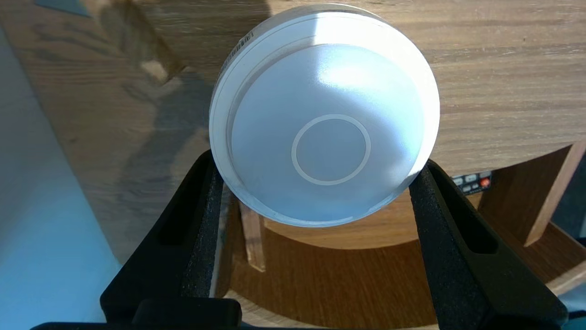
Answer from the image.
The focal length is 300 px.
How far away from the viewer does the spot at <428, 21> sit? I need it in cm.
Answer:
16.2 cm
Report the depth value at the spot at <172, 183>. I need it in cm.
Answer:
79.4 cm
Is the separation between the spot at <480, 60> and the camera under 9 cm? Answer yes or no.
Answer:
no
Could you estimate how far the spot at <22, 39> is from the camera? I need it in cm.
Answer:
60.4 cm
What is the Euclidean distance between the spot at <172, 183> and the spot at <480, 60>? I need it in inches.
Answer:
30.2 in
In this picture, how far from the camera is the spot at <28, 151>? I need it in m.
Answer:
0.633 m
